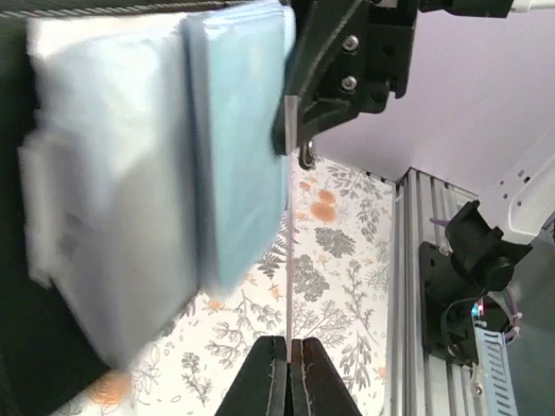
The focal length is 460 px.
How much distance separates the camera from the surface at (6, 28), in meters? 0.083 meters.
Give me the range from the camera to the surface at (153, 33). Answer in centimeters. 11.3 centimeters.
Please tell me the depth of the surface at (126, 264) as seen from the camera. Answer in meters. 0.119 meters.
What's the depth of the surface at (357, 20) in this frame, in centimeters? 19.8 centimeters.
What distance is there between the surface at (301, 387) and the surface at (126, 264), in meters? 0.063 meters.
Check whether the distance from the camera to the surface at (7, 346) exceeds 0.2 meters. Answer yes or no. No.
